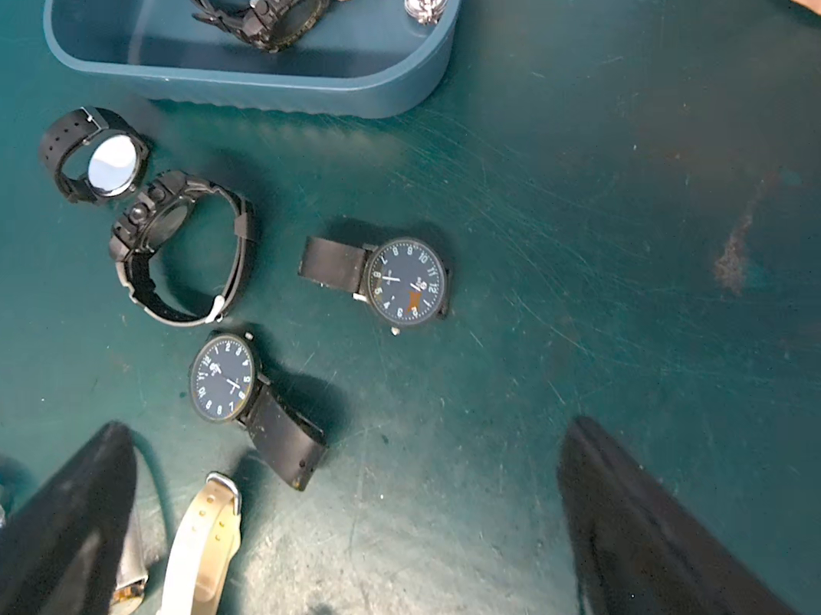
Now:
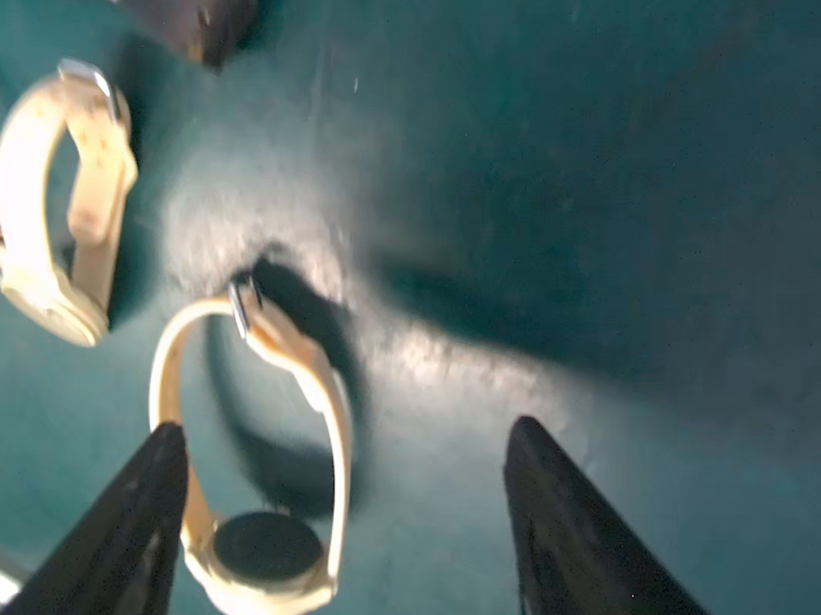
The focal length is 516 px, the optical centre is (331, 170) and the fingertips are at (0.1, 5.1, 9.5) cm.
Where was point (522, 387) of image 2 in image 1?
out of view
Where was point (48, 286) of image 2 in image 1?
out of view
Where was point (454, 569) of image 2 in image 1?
out of view
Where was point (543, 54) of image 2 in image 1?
[486, 489]
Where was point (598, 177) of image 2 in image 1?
[526, 574]
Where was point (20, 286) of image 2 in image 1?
out of view
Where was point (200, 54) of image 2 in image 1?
[296, 485]
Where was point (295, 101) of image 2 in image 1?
[344, 503]
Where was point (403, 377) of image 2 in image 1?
out of view
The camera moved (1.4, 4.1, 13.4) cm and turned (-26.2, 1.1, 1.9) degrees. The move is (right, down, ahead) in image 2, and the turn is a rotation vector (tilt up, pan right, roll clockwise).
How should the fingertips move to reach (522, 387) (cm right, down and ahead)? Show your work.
Same point in image 1: out of view, so can't triangulate
Depth by eye ≈ 13.6 cm
Right of the camera ≈ 5.0 cm
Down from the camera ≈ 5.3 cm
From the fingertips = (right, down, depth) - fingertips = (5.0, 5.3, 13.6) - (0.1, 5.1, 9.5) = (4.9, 0.2, 4.1) cm
Between the fingers? no
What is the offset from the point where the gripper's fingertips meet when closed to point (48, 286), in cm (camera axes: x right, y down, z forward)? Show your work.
Same point in image 1: out of view, so can't triangulate
Depth by eye ≈ 13.9 cm
Right of the camera ≈ -7.6 cm
Down from the camera ≈ 2.9 cm
From the fingertips = (right, down, depth) - fingertips = (-7.6, 2.9, 13.9) - (0.1, 5.1, 9.5) = (-7.7, -2.2, 4.4) cm
Between the fingers? no
